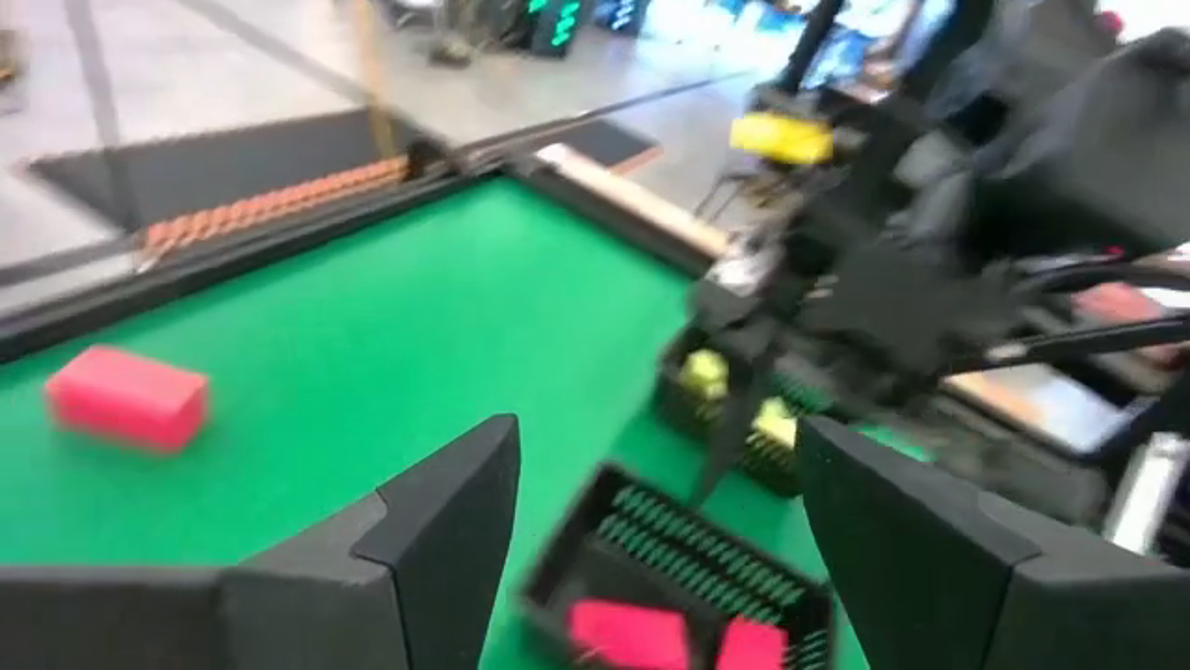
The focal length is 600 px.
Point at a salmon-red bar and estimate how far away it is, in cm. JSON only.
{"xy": [121, 397], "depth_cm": 31.6}
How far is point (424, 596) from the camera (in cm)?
6.7
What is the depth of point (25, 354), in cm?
34.8
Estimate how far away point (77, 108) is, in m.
2.188
